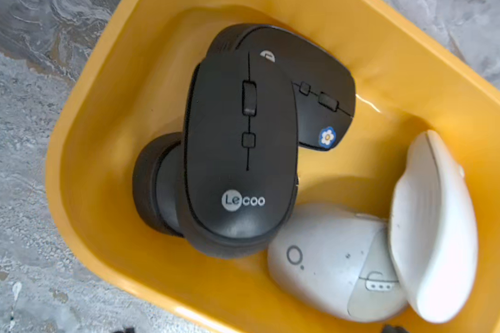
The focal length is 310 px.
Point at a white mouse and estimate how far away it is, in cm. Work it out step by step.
Pixel: (328, 252)
Endpoints: (327, 312), (356, 213)
Span in pixels = √((356 − 327)² + (312 − 213)²) = 103 px
Physical span ≈ 5.8 cm
Depth = focal length × physical span / span in pixels = 310 × 5.8 / 103 = 17.5 cm
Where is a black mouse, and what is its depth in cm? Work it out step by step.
Pixel: (322, 80)
Endpoints: (239, 24), (347, 130)
Span in pixels = √((347 − 239)² + (130 − 24)²) = 151 px
Physical span ≈ 8.9 cm
Depth = focal length × physical span / span in pixels = 310 × 8.9 / 151 = 18.3 cm
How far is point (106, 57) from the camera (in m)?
0.128
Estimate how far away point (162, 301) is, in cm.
13.7
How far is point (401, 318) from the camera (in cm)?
20.6
